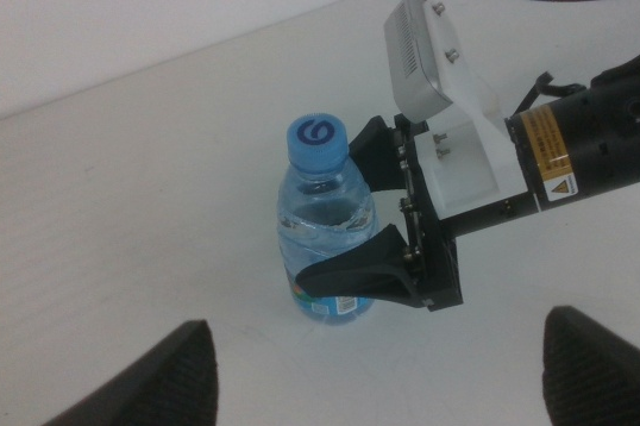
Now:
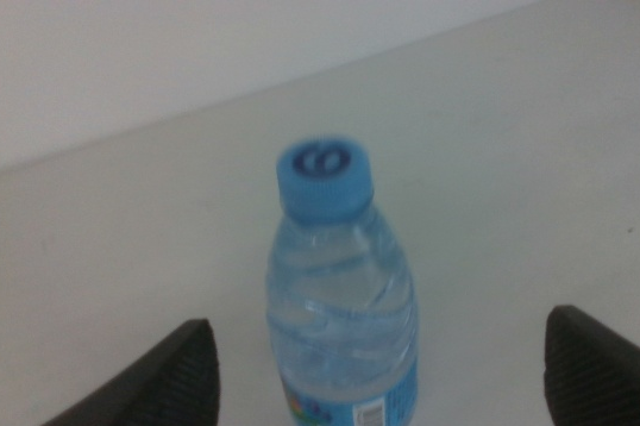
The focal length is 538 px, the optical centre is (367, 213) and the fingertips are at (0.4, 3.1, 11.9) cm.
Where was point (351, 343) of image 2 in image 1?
[334, 246]
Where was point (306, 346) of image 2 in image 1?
[305, 248]
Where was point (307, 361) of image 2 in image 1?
[305, 258]
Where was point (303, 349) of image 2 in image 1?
[303, 250]
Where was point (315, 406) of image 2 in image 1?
[310, 289]
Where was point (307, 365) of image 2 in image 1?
[305, 261]
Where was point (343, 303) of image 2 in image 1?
[329, 223]
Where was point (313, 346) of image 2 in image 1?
[309, 248]
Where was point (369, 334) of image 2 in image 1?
[345, 241]
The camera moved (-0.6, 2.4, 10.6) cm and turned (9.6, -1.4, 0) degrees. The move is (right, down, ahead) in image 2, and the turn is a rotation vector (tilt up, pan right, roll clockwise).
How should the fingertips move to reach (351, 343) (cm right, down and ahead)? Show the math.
In image 1: (334, 246)
Lens distortion: small
Corrected for the turn = (334, 246) rotated by (-9.6, 1.4, 0) degrees = (347, 338)
Disparity in y = 338 - 343 = -5 px, too small to triangulate
Depth by eye ~ 22.1 cm
Right of the camera = (x - centre x) * depth / focal length = (351 - 367) * 22.1 / 538 = -0.7 cm
Down from the camera = (y - centre y) * depth / focal length = (343 - 213) * 22.1 / 538 = 5.3 cm
From the fingertips = (right, down, depth) - fingertips = (-0.7, 5.3, 22.1) - (0.4, 3.1, 11.9) = (-1.1, 2.2, 10.2) cm
Between the fingers? no
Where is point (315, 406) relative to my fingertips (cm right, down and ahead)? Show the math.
In image 1: (310, 289)
Lens distortion: small
Corrected for the turn = (310, 289) rotated by (-9.6, 1.4, 0) degrees = (321, 384)
Disparity in y = 384 - 406 = -22 px
Pixels from centre = 384 - 213 = 171 px
Depth = (focal length * move down - pixels from centre * move ahead) / disparity = (538 * 2.4 - 171 * 10.6) / (-22) = (1291.2 - 1812.6) / (-22) = -521.4 / (-22) = 23.7 cm
Right of the camera = (x - centre x) * depth / focal length = (315 - 367) * 23.7 / 538 = -2.3 cm
Down from the camera = (y - centre y) * depth / focal length = (406 - 213) * 23.7 / 538 = 8.5 cm
From the fingertips = (right, down, depth) - fingertips = (-2.3, 8.5, 23.7) - (0.4, 3.1, 11.9) = (-2.7, 5.4, 11.8) cm
Between the fingers? no
